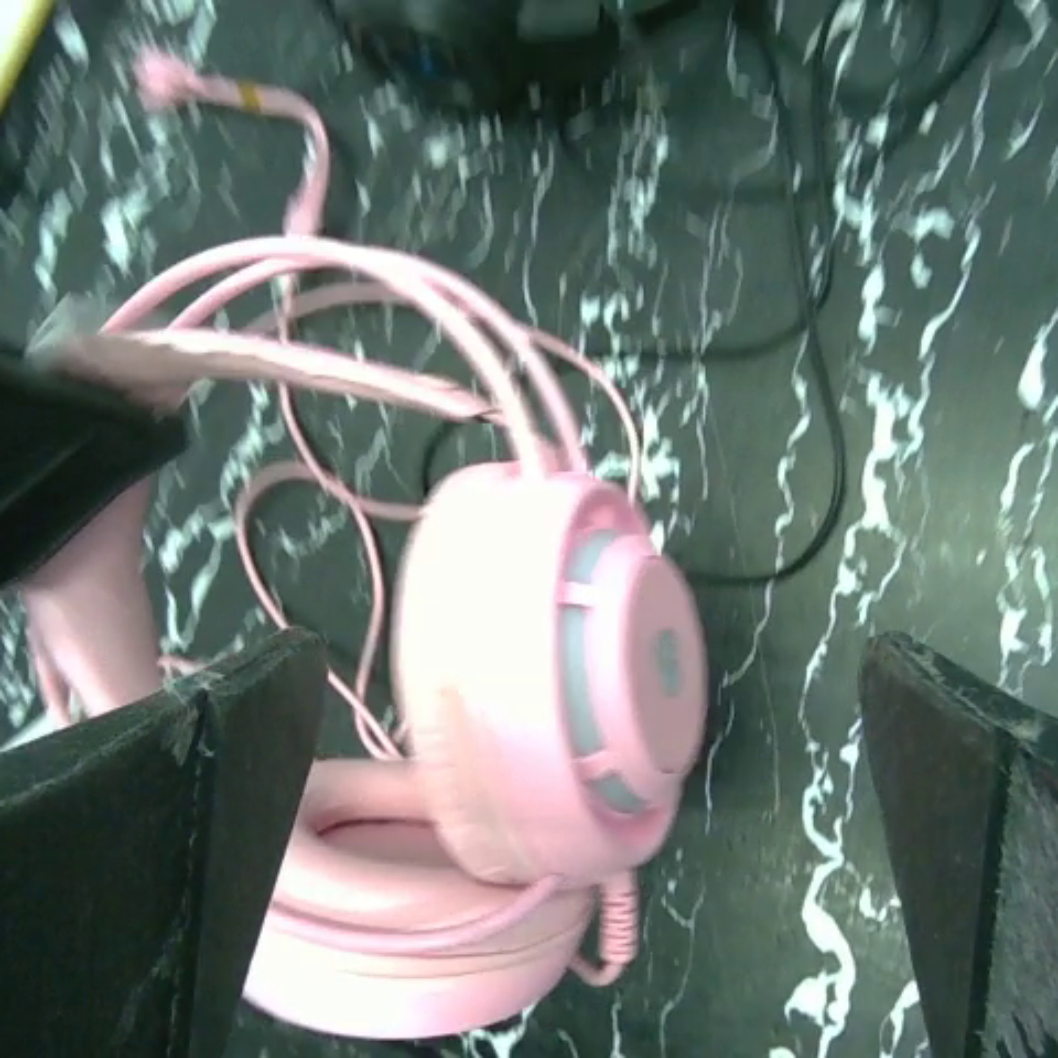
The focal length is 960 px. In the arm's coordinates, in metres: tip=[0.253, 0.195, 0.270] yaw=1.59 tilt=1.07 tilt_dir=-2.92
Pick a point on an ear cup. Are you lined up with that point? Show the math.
Ear cup: pixel (371, 876)
Spot straight below the gripper: (829, 676)
Offset right in the image ≈ -0.082 m
Offset up in the image ≈ -0.048 m
Image right, in the arm's axes = (cos(yaw), sin(yaw)) = (cos(1.59), sin(1.59)) = (-0.019, 1.000)
Image up, in the arm's axes = (-sin(yaw), cos(yaw)) = (-1.000, -0.019)
Move = offset right · image right + offset up · image up = -0.082 · (-0.019, 1.000) + (-0.048) · (-1.000, -0.019) = (0.050, -0.081) m
Target = tip + move = (0.253, 0.195) + (0.050, -0.081) = (0.303, 0.114) m
Distance to move = √(0.050² + (-0.081)²) = 0.095 m
Lined up (within 0.02 m)? 0.095 ≥ 0.02, so no
